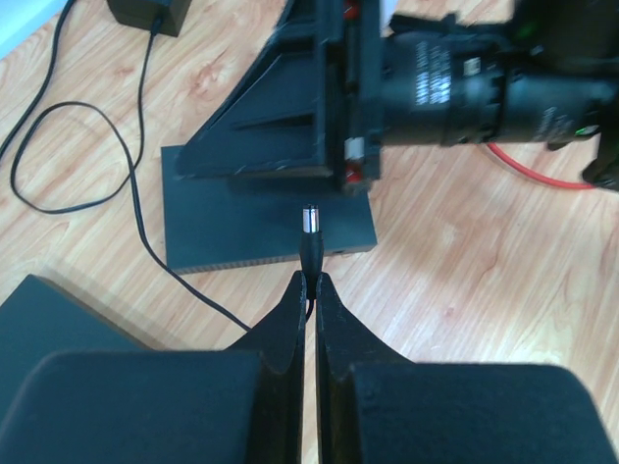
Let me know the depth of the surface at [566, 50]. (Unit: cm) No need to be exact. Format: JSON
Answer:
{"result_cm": 14}
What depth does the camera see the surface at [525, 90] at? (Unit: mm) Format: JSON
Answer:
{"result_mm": 170}
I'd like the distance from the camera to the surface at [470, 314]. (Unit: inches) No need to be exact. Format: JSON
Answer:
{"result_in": 12}
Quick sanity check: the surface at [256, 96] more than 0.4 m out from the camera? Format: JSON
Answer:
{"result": false}
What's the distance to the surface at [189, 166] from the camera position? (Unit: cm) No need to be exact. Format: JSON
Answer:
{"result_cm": 19}
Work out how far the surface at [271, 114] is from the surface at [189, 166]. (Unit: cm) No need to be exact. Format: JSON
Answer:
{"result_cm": 5}
